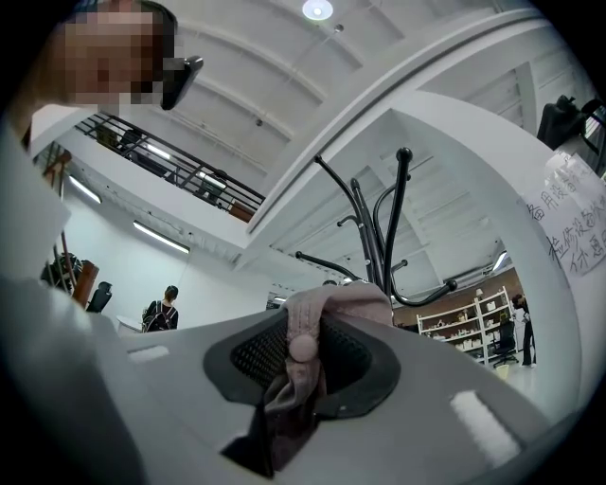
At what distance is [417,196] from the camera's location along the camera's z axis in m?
1.306

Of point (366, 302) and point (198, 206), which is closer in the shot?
point (366, 302)

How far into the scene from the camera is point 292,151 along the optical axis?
3.301 metres

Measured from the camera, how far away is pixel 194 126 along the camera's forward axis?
3.030m

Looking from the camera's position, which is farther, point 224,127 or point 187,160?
point 224,127

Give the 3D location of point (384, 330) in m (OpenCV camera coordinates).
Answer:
(0.046, 0.051, 0.068)

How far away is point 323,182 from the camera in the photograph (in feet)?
3.596

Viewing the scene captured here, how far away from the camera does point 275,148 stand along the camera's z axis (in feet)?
12.114

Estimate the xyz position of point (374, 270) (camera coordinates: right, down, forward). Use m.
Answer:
(0.136, 0.059, 0.260)

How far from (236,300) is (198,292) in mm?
785

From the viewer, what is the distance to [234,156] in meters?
3.971

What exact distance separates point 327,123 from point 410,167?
233.2cm

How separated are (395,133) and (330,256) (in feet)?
6.645

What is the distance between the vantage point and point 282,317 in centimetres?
8.9

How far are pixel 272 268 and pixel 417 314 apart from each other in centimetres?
425.2

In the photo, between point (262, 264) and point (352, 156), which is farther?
point (262, 264)

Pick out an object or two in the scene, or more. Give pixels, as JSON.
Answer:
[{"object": "cloth", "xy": [295, 384]}]

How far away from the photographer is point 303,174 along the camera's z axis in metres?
1.279
